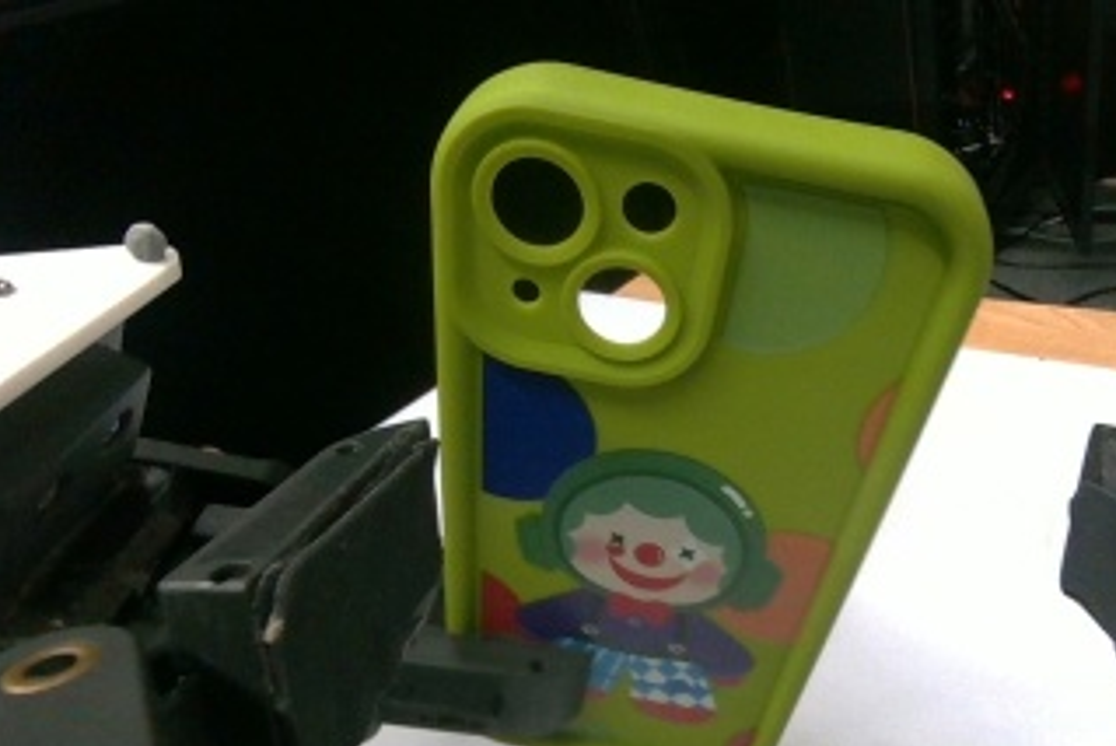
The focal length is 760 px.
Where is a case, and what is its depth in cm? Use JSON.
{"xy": [704, 436], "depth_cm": 11.9}
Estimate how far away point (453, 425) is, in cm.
12.2
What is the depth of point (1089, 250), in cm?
161.1
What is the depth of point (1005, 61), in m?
1.84
